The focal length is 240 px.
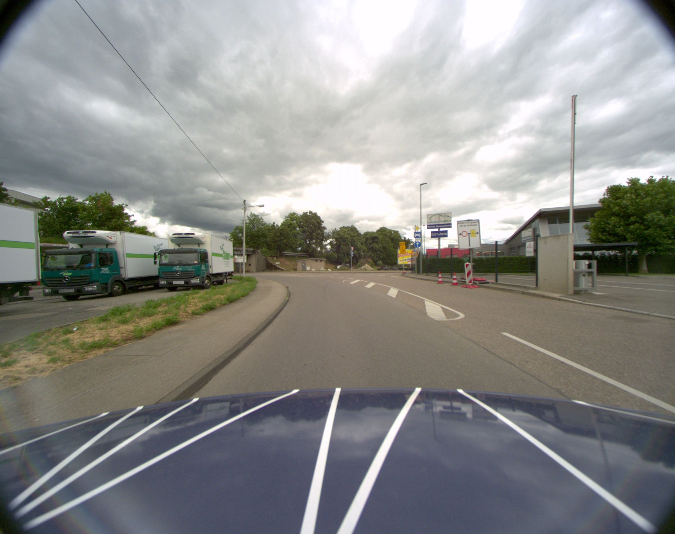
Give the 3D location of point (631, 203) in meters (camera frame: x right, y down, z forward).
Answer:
(25.26, -5.67, 20.47)

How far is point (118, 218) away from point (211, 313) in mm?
38965

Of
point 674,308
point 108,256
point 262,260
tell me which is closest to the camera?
point 674,308

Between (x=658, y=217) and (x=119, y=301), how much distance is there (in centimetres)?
3713

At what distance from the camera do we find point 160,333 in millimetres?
5417

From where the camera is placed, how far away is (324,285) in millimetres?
18940

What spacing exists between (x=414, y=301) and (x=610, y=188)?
87.9 feet

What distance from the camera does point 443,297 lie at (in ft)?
34.8

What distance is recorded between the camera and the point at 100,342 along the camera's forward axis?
15.4 ft

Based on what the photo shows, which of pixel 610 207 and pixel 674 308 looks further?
pixel 610 207

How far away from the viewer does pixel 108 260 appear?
461 inches

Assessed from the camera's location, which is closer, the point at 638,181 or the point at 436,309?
the point at 436,309

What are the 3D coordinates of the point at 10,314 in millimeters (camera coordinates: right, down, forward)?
(-12074, 1661, 8720)

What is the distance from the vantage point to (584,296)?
8.10 meters

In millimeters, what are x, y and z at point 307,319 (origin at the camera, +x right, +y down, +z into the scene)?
(-978, 1543, 7443)

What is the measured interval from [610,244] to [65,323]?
1267 inches

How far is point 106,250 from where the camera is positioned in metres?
12.8

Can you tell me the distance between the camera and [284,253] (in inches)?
2551

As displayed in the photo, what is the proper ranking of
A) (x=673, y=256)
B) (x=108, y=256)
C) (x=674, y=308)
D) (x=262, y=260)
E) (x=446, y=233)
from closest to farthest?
(x=674, y=308)
(x=108, y=256)
(x=673, y=256)
(x=446, y=233)
(x=262, y=260)

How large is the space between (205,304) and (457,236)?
1274cm

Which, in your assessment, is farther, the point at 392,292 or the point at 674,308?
the point at 392,292

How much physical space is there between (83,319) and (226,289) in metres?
7.01

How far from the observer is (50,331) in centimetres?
610
